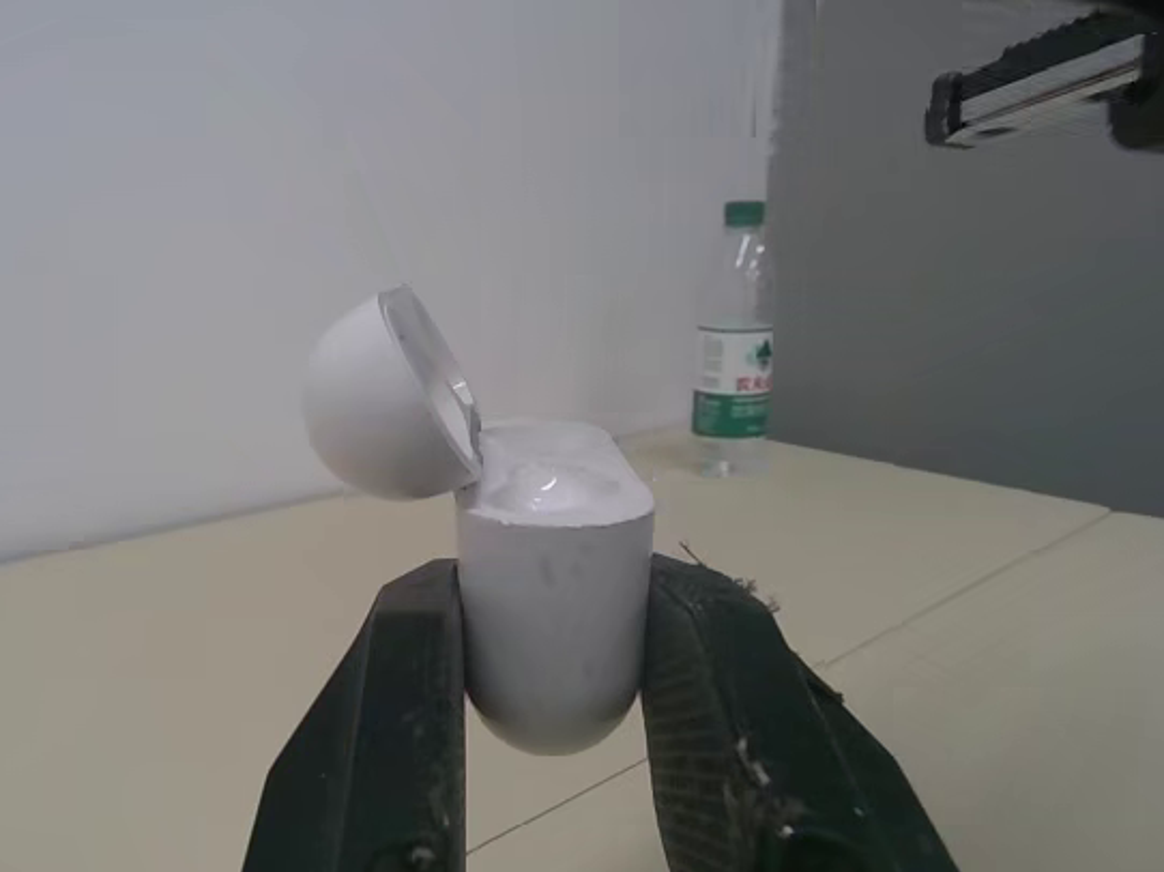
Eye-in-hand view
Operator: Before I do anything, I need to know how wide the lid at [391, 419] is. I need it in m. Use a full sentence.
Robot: For the lid at [391, 419], the width is 0.017m.
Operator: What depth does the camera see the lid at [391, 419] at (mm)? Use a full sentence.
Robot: The z-distance from the camera to the lid at [391, 419] is 80mm.
